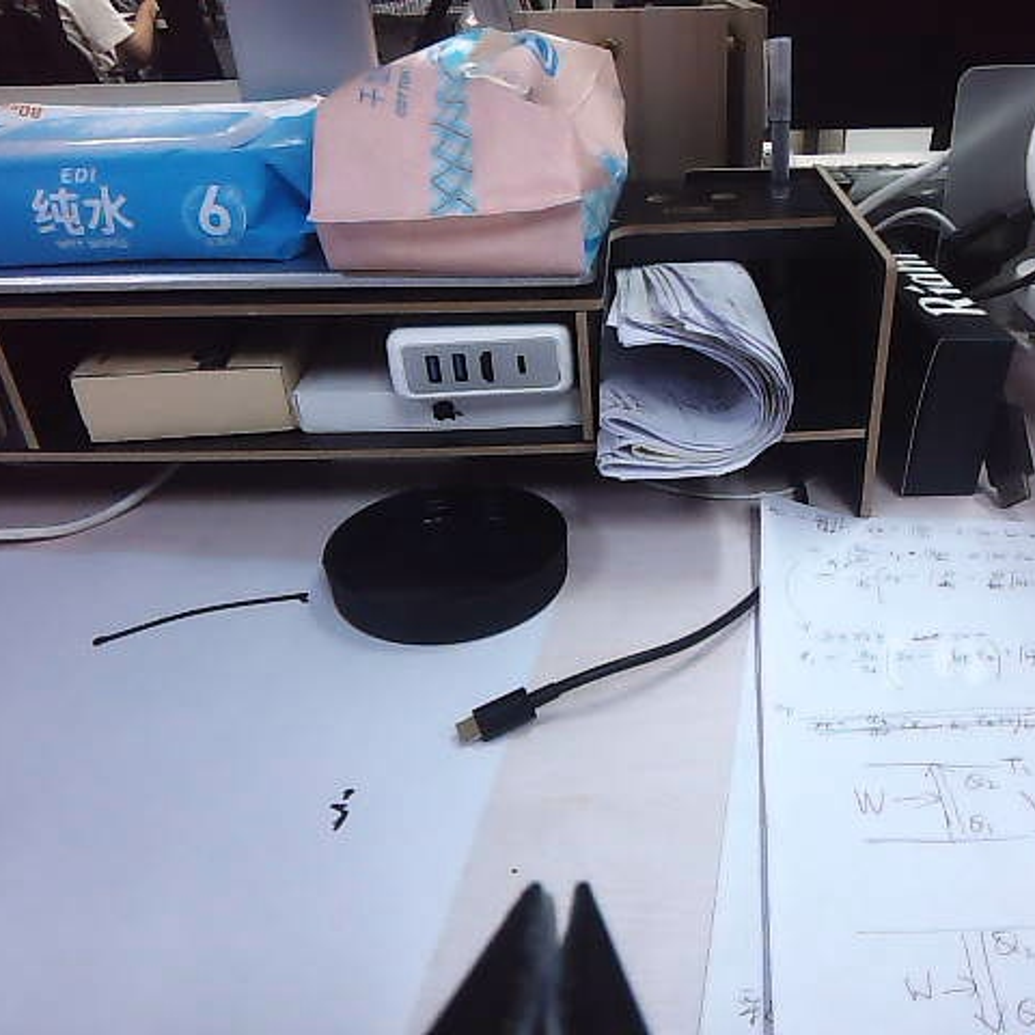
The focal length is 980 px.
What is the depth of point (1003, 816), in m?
0.300
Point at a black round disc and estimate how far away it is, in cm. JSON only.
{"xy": [445, 561], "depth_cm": 40.7}
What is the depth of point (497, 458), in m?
0.508
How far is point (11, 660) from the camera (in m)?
0.372
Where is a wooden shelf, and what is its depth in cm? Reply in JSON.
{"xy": [389, 292], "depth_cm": 40.1}
